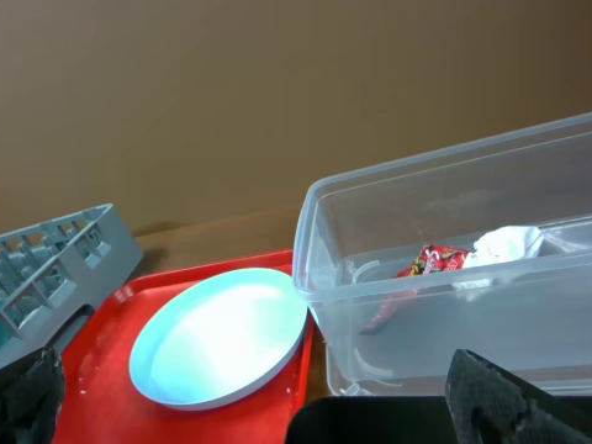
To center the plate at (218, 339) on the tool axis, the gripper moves 3.8cm to the left and 20.3cm down.
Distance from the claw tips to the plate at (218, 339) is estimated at 31.8cm.
